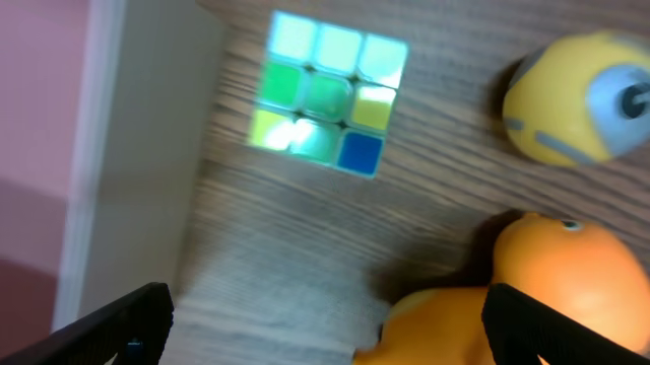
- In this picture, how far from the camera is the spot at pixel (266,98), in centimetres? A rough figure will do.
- Approximately 14 cm.
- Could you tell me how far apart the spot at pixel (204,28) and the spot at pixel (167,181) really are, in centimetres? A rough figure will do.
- Looks like 8 cm.
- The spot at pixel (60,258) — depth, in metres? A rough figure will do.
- I'd estimate 0.23 m.
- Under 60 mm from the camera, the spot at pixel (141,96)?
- Nope
